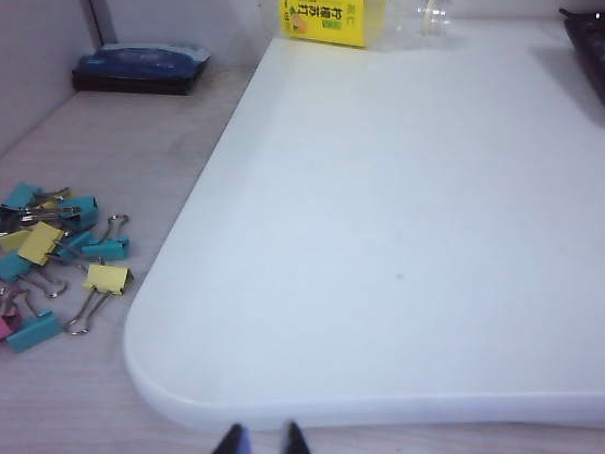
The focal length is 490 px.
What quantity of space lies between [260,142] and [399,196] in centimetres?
10.7

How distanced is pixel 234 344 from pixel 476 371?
0.312ft

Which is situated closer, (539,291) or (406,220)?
(539,291)

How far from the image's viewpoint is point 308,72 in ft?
1.38

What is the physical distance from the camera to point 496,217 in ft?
0.84

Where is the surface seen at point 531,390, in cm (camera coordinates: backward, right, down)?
(-17.8, 8.4, 6.0)

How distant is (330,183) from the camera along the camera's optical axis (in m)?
0.29

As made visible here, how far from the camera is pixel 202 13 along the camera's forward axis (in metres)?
0.56

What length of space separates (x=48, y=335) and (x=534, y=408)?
0.24 metres

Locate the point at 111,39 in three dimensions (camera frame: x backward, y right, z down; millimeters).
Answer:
(-592, -222, -218)

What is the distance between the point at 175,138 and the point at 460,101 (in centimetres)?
24.9

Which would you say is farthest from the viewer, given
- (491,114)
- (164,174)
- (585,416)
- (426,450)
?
(164,174)

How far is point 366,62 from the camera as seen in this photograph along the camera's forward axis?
432mm

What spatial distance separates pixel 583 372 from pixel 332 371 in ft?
0.31

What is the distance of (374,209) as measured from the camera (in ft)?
0.88

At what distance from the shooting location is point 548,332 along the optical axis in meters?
0.20

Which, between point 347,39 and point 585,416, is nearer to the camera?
point 585,416

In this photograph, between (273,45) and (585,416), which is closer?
(585,416)

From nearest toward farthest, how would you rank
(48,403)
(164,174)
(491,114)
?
(48,403)
(491,114)
(164,174)

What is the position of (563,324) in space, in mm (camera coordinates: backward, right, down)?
(-200, 107, 40)

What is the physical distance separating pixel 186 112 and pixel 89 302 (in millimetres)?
254

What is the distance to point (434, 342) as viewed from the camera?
19.7 centimetres

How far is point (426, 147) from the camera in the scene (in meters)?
0.32
